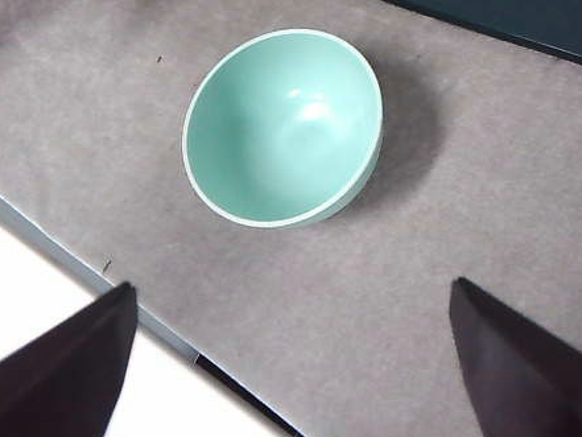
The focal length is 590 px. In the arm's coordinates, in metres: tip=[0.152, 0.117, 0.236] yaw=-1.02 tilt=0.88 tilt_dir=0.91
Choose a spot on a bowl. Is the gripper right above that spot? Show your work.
Bowl: at (284, 119)
Where the gripper would land: (456, 381)
Offset right in the picture ≈ -0.091 m
Offset up in the picture ≈ 0.163 m
Picture right, in the arm's axes = (cos(yaw), sin(yaw)) = (cos(-1.02), sin(-1.02)) = (0.523, -0.852)
Picture up, in the arm's axes = (-sin(yaw), cos(yaw)) = (0.852, 0.523)
Move = offset right * picture right + offset up * picture up = -0.091 * (0.523, -0.852) + 0.163 * (0.852, 0.523) = (0.091, 0.163) m
New position = tip + move = (0.152, 0.117) + (0.091, 0.163) = (0.243, 0.280) m
Length of the move = sqrt(0.091^2 + 0.163^2) = 0.187 m
Lined up (within 0.02 m)? 0.187 >= 0.02, so no
